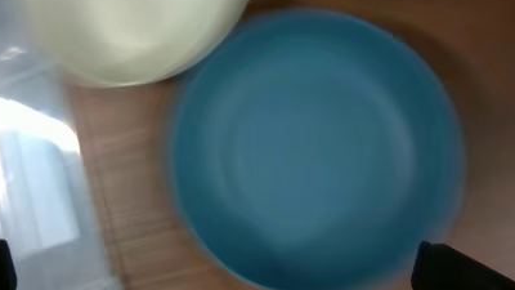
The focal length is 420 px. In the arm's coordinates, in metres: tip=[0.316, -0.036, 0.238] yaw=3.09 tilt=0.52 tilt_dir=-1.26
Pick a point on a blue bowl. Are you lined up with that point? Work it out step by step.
Blue bowl: pixel (318, 165)
Spot straight below the gripper: (286, 169)
Gap right in the picture ≈ 0.025 m
Gap up in the picture ≈ 0.003 m
Picture right, in the arm's axes = (cos(yaw), sin(yaw)) = (cos(3.09), sin(3.09)) = (-0.999, 0.052)
Picture up, in the arm's axes = (-sin(yaw), cos(yaw)) = (-0.052, -0.999)
Move = gap right × picture right + gap up × picture up = 0.025 × (-0.999, 0.052) + 0.003 × (-0.052, -0.999) = (-0.025, -0.002) m
Target = tip + move = (0.316, -0.036) + (-0.025, -0.002) = (0.291, -0.038) m
Length of the move = √((-0.025)² + (-0.002)²) = 0.025 m
Lined up (within 0.02 m)? 0.025 ≥ 0.02, so no
